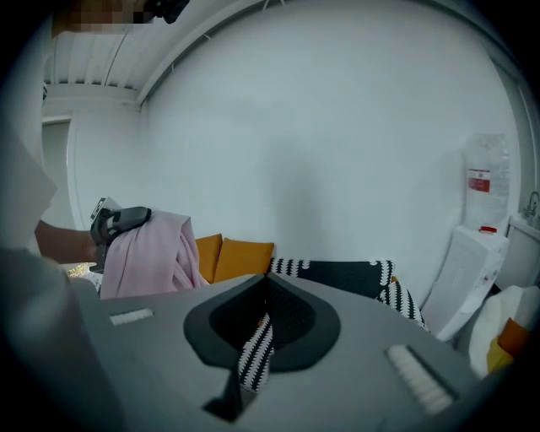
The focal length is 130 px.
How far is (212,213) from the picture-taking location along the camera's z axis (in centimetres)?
105.2

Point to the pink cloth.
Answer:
[156, 253]

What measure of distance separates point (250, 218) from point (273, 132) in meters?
0.60

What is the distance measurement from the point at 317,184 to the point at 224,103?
2.984ft

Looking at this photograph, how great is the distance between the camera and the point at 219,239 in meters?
1.07

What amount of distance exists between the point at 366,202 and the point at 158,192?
2173mm

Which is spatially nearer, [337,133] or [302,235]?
[337,133]

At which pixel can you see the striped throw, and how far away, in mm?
[337,275], 691 mm

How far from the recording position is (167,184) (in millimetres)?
1254

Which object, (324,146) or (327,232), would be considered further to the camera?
(327,232)

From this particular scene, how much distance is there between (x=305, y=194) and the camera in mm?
723

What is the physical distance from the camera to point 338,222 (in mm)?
683

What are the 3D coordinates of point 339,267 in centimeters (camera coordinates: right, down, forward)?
(44.6, 34.2, 70.0)

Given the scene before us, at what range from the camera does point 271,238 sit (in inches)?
34.78

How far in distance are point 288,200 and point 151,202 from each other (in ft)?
6.80

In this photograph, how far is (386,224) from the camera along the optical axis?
57.0 cm

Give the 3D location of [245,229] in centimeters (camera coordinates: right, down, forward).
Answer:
(-16.8, 12.0, 94.9)

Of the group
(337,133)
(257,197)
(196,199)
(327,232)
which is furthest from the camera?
(196,199)

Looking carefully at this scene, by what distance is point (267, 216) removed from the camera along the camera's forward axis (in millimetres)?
853
